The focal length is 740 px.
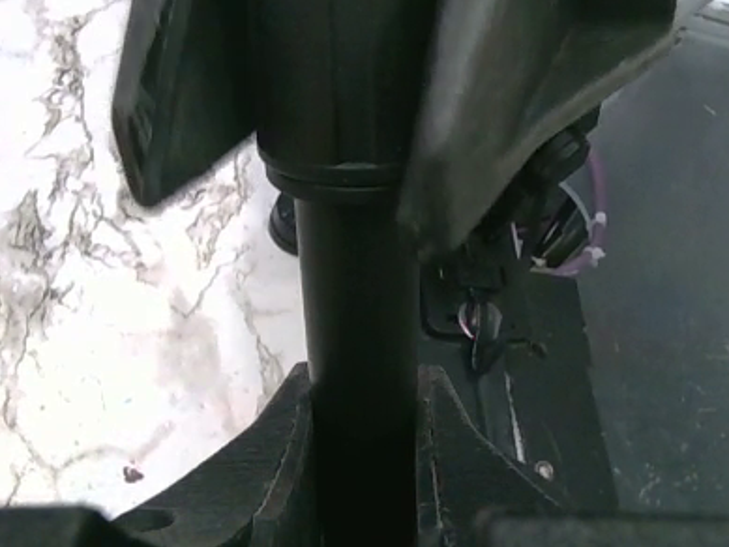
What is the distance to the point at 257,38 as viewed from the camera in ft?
0.297

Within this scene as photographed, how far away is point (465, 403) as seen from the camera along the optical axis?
0.420 meters

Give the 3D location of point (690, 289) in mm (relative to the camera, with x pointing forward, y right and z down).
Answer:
(524, 239, 12)

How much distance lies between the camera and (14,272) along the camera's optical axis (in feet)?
1.265

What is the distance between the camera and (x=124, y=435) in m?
0.358

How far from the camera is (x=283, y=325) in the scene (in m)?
0.415

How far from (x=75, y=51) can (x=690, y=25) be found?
579 mm

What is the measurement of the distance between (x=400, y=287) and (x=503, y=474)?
3.2 cm

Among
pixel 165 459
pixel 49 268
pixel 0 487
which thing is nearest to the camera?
pixel 0 487

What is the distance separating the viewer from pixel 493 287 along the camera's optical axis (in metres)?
0.458

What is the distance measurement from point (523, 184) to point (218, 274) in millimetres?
178

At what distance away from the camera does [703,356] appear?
493 mm

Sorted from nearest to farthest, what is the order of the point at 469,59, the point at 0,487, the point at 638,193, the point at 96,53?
the point at 469,59
the point at 0,487
the point at 96,53
the point at 638,193

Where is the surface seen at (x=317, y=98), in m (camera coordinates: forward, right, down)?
(0.089, -0.006, -0.021)

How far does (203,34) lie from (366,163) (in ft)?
0.080

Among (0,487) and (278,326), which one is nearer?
(0,487)

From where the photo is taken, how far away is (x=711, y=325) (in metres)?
0.511

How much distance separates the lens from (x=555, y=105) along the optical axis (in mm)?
100

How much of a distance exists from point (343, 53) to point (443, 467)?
51mm

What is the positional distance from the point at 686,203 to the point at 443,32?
0.564 m

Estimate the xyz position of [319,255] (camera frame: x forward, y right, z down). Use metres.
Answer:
(0.105, -0.006, -0.002)

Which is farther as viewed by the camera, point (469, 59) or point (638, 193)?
point (638, 193)

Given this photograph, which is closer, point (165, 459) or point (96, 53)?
point (165, 459)
